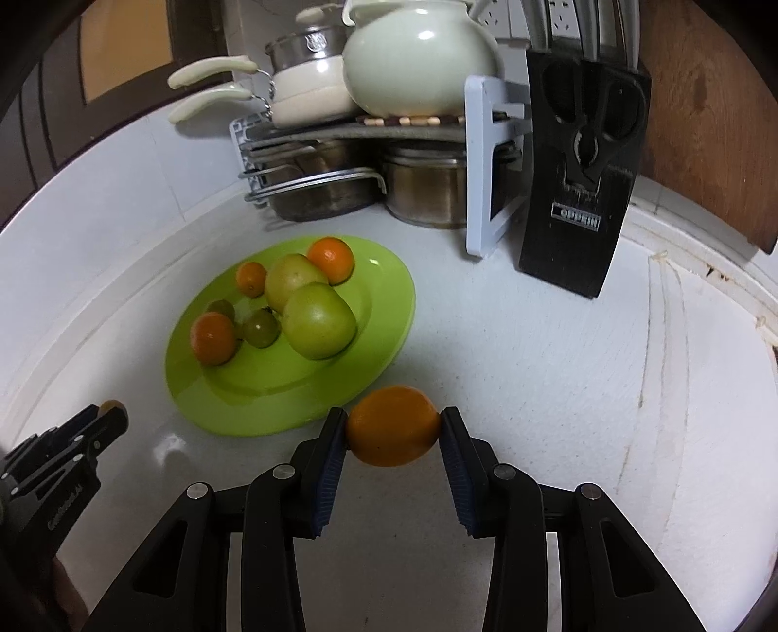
So in this shot, is the black knife block at pixel (582, 196) right or left of the orange at pixel (393, 424)?
right

If the round lime-green plastic plate at pixel (266, 391) stays put, which way does the orange at pixel (393, 424) go to reach it, right or left?
left

In the image, should the round lime-green plastic plate at pixel (266, 391) move up or down to reach the black knife block at pixel (582, 196)?
up

Is the orange at pixel (393, 424) too wide for a parallel gripper with a 0.06 m stroke? Answer yes or no.
no

The orange at pixel (393, 424) stays put while the black knife block at pixel (582, 196) is moved to it. Is that move closer to the camera or farther from the camera?
closer

